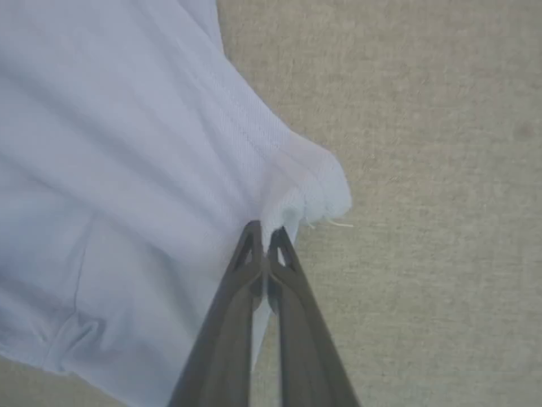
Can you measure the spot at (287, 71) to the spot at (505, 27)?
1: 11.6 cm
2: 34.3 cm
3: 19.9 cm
1
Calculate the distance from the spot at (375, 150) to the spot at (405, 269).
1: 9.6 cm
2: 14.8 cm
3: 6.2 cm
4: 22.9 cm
3
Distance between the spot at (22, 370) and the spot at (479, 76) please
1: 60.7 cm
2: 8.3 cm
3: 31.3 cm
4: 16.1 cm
3
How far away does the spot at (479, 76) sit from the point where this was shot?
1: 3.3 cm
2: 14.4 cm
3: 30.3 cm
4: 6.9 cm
2
